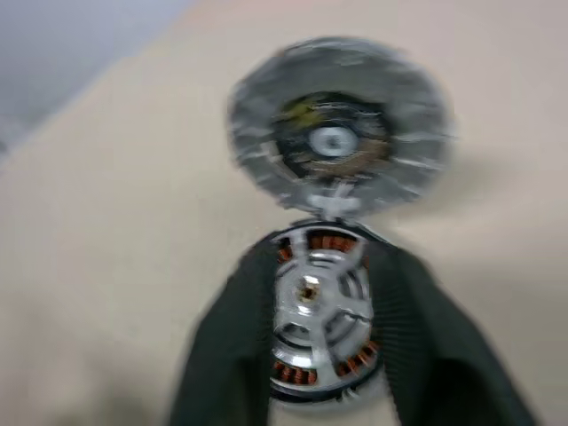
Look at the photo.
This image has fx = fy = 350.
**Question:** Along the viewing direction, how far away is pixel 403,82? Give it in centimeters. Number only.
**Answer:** 12.3

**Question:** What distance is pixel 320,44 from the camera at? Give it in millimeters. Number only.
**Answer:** 118

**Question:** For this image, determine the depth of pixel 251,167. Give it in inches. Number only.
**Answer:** 6.7

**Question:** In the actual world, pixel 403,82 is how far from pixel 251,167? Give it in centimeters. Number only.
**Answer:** 7.8

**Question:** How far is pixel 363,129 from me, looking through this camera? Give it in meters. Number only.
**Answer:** 0.147

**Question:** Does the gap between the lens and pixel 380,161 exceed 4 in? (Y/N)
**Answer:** Y.

